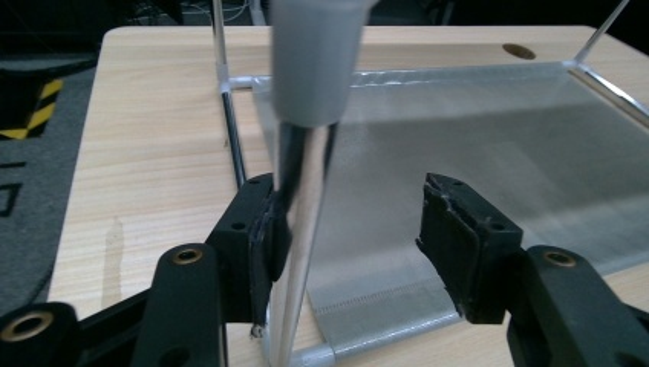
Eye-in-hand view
the spot at (481, 187) distance from the spot at (201, 118) (mm): 256
the spot at (487, 303)–the spot at (565, 139) distance (mm): 366
far object the spot at (381, 253) vs the spot at (487, 303): spot at (381, 253)
lens-to-spot at (201, 118) distance (mm): 300
